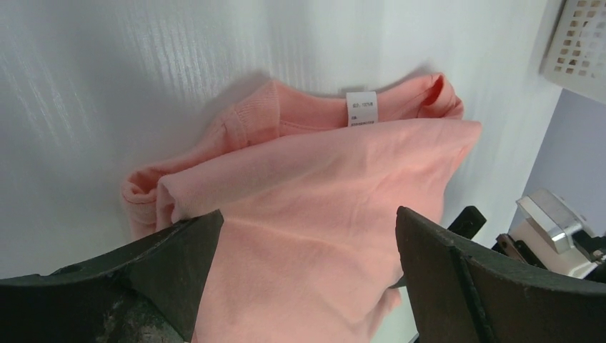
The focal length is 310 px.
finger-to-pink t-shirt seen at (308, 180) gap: 1.8cm
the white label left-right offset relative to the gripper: right by 3.5cm
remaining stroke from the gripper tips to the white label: 7.1cm
